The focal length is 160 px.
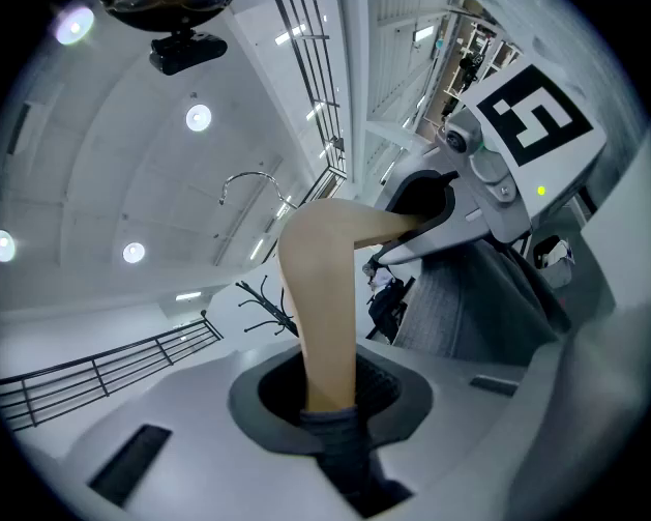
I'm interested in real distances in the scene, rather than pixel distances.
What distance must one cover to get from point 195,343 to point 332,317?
493.2cm

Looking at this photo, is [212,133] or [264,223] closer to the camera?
[212,133]

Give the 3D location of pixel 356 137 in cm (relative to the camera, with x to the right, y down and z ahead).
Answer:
(65.0, -258.9, 275.5)

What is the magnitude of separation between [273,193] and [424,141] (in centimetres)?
619.4

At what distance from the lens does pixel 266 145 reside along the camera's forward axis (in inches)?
177.96

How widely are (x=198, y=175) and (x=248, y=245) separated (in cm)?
438.6

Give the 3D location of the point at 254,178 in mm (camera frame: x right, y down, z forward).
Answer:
(-2698, -3103, 5231)

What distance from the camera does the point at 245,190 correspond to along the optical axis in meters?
5.261

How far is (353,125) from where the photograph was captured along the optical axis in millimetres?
2474

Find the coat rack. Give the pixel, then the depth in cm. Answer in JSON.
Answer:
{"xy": [265, 306], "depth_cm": 91.0}

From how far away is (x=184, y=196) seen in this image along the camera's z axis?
3390 mm

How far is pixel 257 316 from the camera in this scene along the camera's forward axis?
3.346 meters

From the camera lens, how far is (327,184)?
5.088 meters

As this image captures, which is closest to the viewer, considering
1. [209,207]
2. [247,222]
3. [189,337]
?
[189,337]

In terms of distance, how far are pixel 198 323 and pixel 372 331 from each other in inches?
178.08

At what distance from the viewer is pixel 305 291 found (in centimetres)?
9.8

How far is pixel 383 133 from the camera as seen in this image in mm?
2189

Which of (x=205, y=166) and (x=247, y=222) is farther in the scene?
(x=247, y=222)
